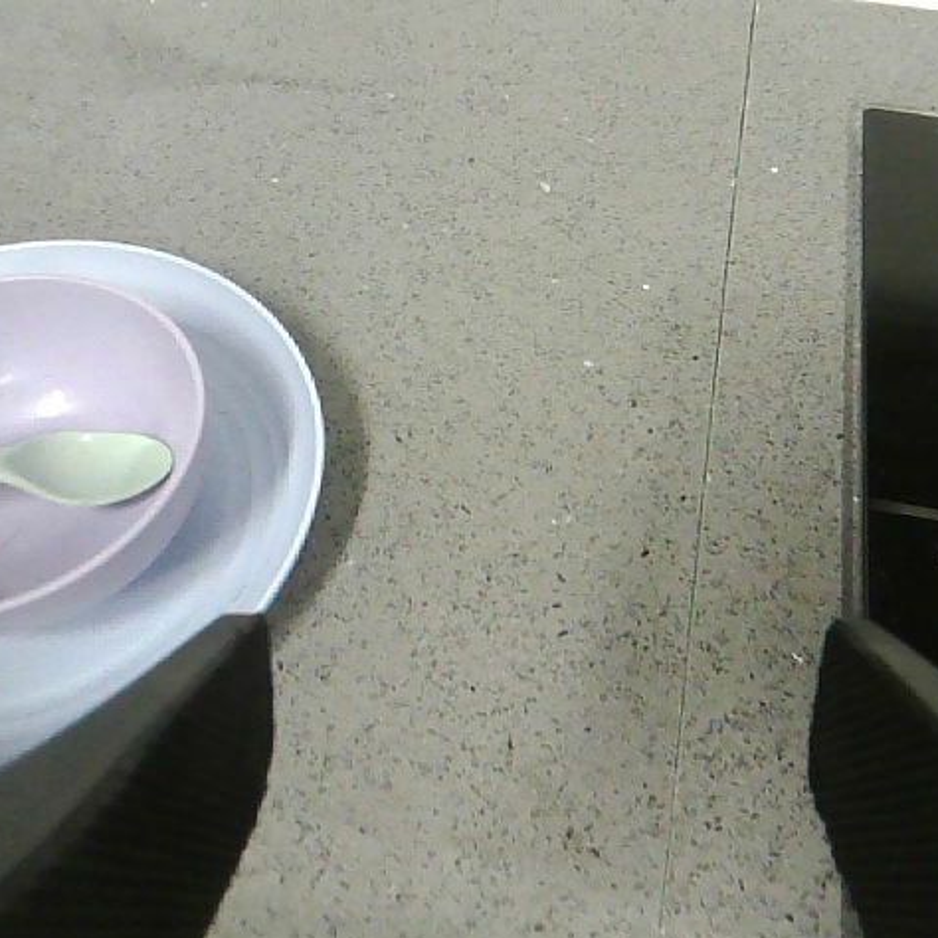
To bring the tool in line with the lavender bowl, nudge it left.
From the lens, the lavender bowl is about 37.2 centimetres away.
